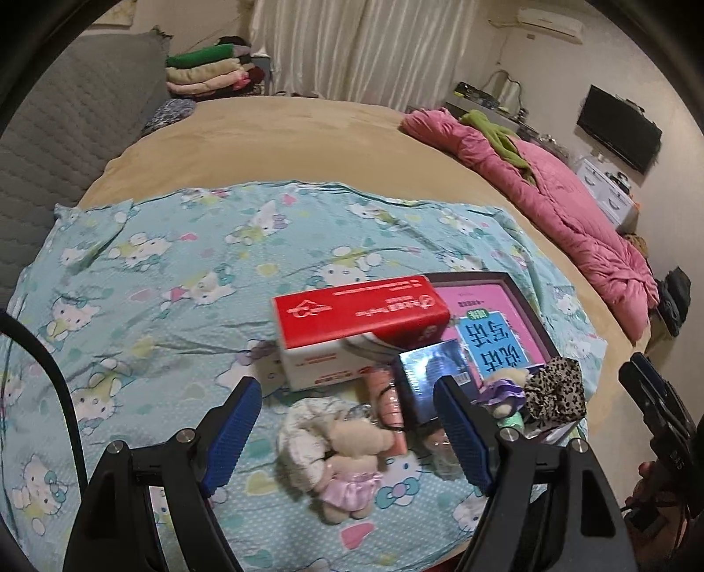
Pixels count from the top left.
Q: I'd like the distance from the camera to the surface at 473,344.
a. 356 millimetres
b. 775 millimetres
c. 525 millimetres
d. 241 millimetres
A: a
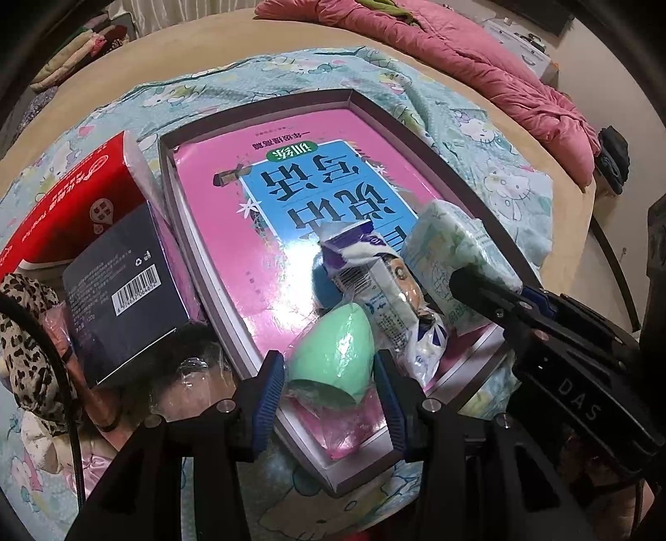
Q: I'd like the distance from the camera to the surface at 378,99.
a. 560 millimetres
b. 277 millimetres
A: b
